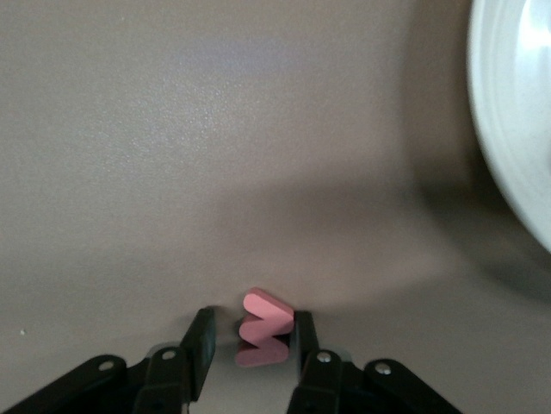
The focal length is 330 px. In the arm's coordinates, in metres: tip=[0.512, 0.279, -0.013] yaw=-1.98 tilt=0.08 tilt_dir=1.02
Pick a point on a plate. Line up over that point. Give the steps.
Plate: at (510, 32)
Where the gripper would land: (255, 329)
Error right in the picture ~ 0.099 m
Error up in the picture ~ 0.127 m
Picture right, in the arm's axes = (cos(yaw), sin(yaw)) = (cos(-1.98), sin(-1.98)) = (-0.398, -0.917)
Picture up, in the arm's axes = (-sin(yaw), cos(yaw)) = (0.917, -0.398)
Move = error right * picture right + error up * picture up = 0.099 * (-0.398, -0.917) + 0.127 * (0.917, -0.398) = (0.077, -0.141) m
New position = tip + move = (0.512, 0.279) + (0.077, -0.141) = (0.589, 0.138) m
Distance to move = sqrt(0.077**2 + (-0.141)**2) = 0.161 m
Lined up to begin with (within 0.02 m)? 0.161 >= 0.02, so no
